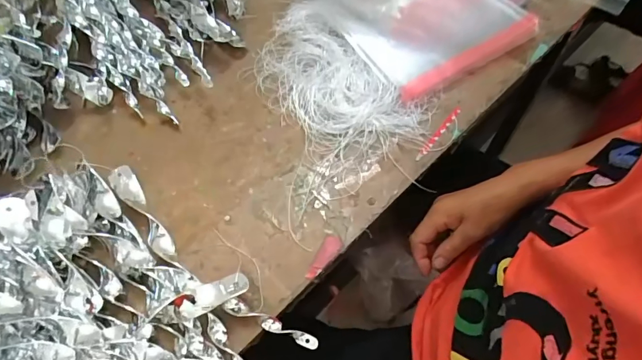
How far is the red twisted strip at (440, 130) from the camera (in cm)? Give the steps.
Edges: (460, 108), (415, 159)
Actual span ≈ 7.8 cm
Apparent span = √((460 − 415)² + (159 − 108)²) = 68 px
Focal length ≈ 420 px
Depth = focal length × actual span ÷ apparent span = 420 × 7.8 ÷ 68 = 48.2 cm
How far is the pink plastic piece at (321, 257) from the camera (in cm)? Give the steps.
Edges: (335, 235), (312, 279)
Actual span ≈ 4.8 cm
Apparent span = √((335 − 312)² + (279 − 235)²) = 50 px
Depth = focal length × actual span ÷ apparent span = 420 × 4.8 ÷ 50 = 40.3 cm
